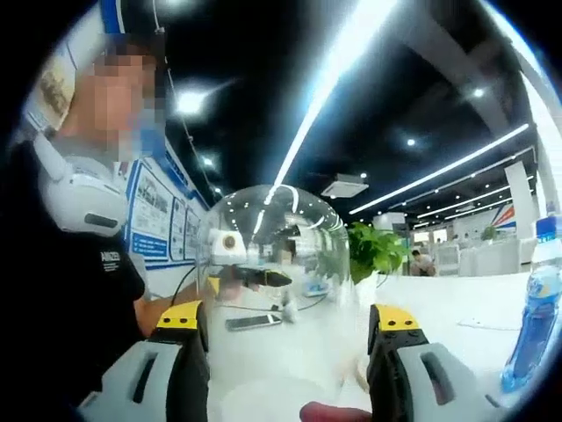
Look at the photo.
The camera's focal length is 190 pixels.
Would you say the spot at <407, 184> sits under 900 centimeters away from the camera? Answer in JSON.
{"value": true}
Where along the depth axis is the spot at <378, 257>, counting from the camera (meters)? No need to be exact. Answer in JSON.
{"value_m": 0.55}
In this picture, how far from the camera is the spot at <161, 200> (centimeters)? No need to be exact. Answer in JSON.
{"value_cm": 226}
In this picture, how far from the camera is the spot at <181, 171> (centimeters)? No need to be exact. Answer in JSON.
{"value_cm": 304}
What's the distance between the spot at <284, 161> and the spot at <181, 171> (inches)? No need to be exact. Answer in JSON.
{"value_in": 79}
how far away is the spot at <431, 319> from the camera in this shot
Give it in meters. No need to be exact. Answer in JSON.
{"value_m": 0.33}
